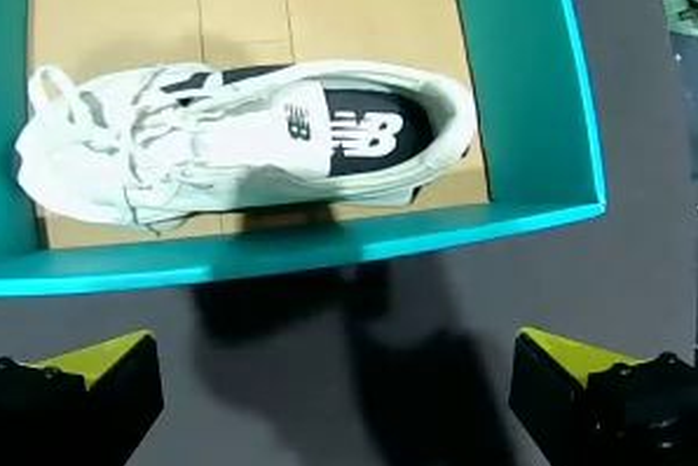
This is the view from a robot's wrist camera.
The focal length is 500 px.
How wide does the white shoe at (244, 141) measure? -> My estimate is 7 cm.
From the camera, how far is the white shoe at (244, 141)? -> About 26 cm.
